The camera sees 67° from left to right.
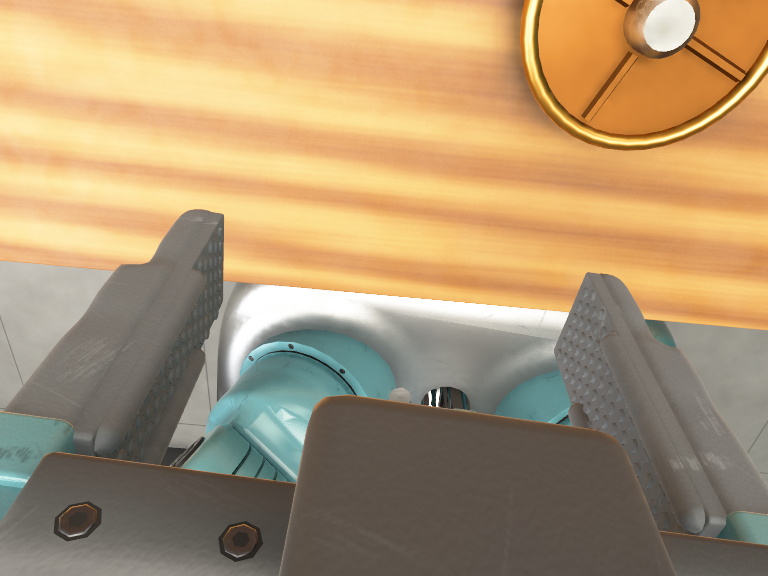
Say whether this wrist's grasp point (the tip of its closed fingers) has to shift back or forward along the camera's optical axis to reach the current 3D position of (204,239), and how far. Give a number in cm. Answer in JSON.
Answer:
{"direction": "back", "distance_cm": 2.3}

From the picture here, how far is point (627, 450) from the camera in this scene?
4.69 inches

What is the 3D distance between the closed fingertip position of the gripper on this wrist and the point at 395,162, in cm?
25.8

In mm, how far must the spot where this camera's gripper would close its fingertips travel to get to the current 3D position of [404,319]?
403

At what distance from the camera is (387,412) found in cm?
5.5

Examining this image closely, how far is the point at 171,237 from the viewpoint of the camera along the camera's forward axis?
0.436 ft

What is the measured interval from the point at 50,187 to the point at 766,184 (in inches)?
19.93

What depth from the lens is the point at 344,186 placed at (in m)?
0.412

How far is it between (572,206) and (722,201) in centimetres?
10.4

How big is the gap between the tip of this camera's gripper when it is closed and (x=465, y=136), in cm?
25.8

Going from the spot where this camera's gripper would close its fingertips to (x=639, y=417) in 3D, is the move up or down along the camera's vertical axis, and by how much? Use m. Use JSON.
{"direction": "down", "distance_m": 0.025}

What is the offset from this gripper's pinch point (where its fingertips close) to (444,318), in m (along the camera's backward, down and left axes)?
(-0.401, 0.030, -0.054)

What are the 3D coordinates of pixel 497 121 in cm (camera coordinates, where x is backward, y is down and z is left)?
(-38.3, -11.0, -7.5)

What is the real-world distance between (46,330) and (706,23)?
154.9 centimetres

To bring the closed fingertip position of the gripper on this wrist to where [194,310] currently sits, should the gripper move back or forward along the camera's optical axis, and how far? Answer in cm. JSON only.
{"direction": "back", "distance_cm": 2.6}

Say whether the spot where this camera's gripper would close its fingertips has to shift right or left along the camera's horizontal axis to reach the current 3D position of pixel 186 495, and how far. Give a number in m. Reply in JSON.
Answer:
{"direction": "left", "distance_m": 0.028}

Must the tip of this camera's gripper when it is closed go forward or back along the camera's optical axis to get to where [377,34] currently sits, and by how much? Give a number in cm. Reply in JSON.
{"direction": "forward", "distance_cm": 19.8}

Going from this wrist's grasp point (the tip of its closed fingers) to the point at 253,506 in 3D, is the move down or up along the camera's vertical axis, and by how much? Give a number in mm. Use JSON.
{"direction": "down", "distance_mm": 26}

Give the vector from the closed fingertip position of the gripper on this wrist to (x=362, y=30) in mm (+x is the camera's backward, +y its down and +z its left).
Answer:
(-197, -157, 17)

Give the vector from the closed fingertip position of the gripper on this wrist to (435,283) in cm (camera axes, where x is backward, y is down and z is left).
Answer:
(-29.6, -0.3, -3.6)
